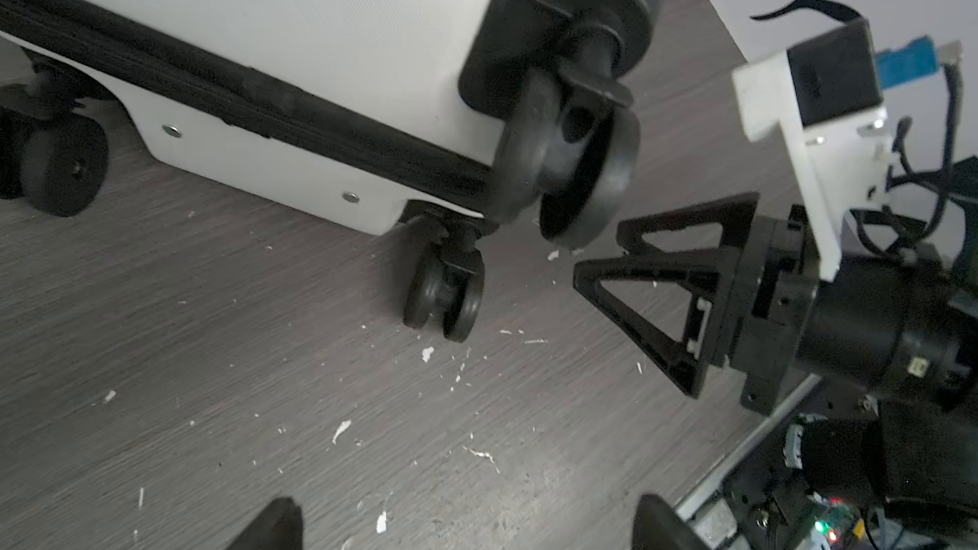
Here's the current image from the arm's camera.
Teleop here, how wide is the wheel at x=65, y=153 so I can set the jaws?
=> About 0.047 m.
